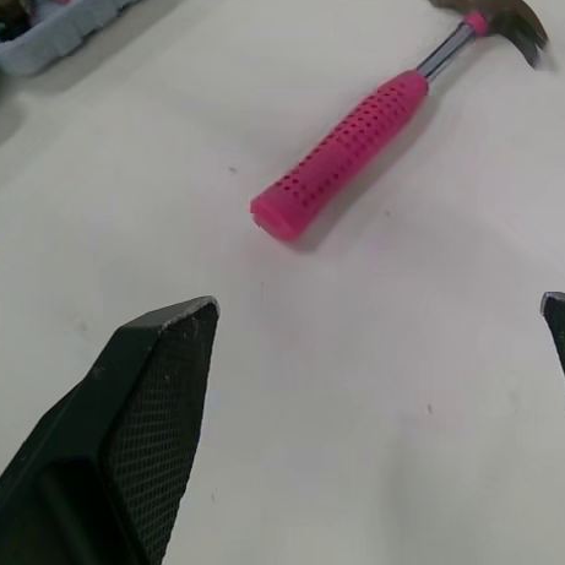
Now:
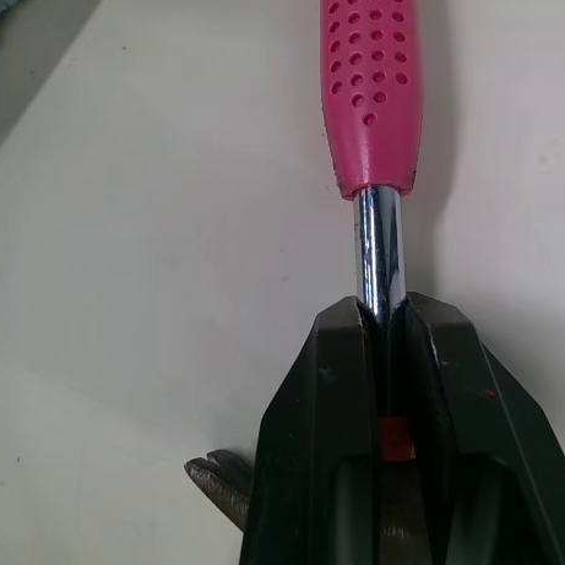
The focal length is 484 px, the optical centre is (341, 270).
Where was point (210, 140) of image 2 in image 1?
[181, 88]
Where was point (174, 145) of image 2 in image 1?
[164, 88]
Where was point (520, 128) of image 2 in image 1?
[328, 99]
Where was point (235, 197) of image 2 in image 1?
[186, 111]
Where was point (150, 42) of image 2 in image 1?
[165, 47]
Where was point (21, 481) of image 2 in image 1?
[44, 213]
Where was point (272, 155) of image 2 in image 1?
[208, 96]
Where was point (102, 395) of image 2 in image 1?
[95, 183]
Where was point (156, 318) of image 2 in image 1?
[132, 155]
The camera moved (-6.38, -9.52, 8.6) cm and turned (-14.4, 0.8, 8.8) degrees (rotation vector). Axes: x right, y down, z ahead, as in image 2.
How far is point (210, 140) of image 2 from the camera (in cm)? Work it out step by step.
In image 1: (181, 88)
Lens distortion: small
Corrected for the turn = (181, 88) rotated by (14.4, -0.8, -8.8) degrees = (111, -37)
Disparity in y = -37 − 140 = -177 px
Pixels from centre = -37 − 270 = -307 px
Depth = (focal length × move down − pixels from centre × move ahead) ÷ disparity = (484 × (-9.52) − (-307) × 8.6) ÷ (-177) = (-4607.68 − (-2640.2)) ÷ (-177) = -1967.48 ÷ (-177) = 11.1 cm
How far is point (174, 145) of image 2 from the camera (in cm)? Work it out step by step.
In image 1: (164, 88)
Lens distortion: small
Corrected for the turn = (164, 88) rotated by (14.4, -0.8, -8.8) degrees = (92, -34)
Disparity in y = -34 − 145 = -179 px
Pixels from centre = -34 − 270 = -304 px
Depth = (focal length × move down − pixels from centre × move ahead) ÷ disparity = (484 × (-9.52) − (-304) × 8.6) ÷ (-179) = (-4607.68 − (-2614.4)) ÷ (-179) = -1993.28 ÷ (-179) = 11.1 cm
